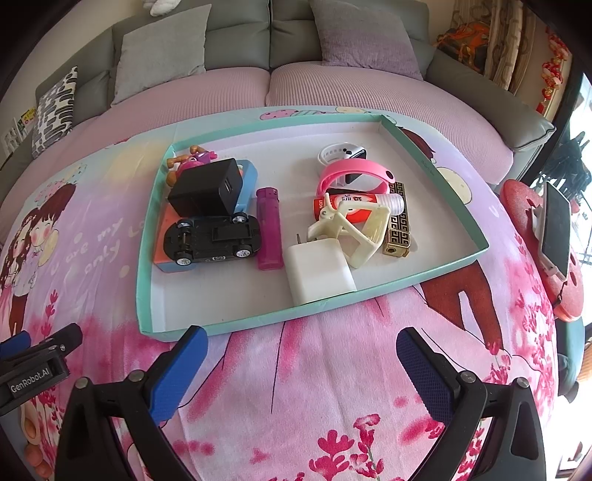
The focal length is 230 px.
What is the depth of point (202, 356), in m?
0.098
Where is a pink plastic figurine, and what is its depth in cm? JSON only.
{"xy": [194, 158], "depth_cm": 19.3}
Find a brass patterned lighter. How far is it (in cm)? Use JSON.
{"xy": [397, 225], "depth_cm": 17.6}
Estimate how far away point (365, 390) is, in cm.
13.2
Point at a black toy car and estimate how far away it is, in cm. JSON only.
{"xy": [212, 238], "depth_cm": 15.3}
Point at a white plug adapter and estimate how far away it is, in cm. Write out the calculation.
Pixel: (318, 274)
Opposite edges: (287, 277), (346, 262)
Span in pixels = √((346 − 287)² + (277 − 262)²) = 61 px
Real span ≈ 4.0 cm
Distance from the camera = focal length × real span / span in pixels = 230 × 4.0 / 61 = 15.1 cm
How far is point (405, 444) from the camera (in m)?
0.107
